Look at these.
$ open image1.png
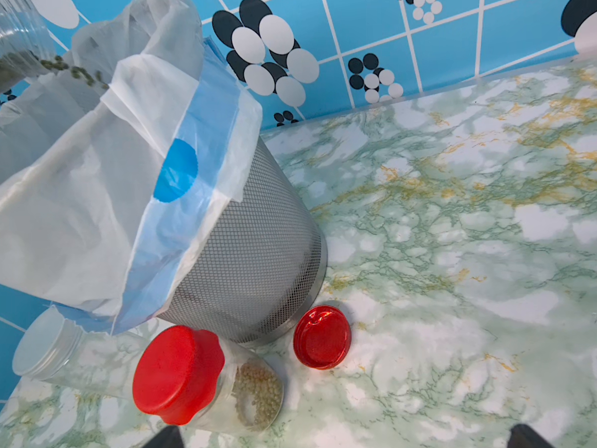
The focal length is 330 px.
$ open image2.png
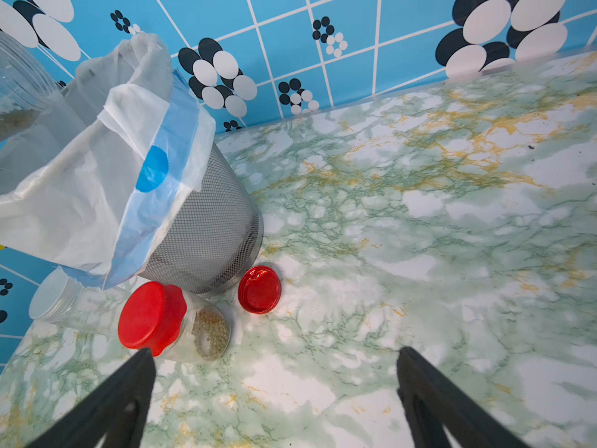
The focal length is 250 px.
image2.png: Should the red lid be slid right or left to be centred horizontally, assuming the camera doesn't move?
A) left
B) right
B)
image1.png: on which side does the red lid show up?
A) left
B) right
A)
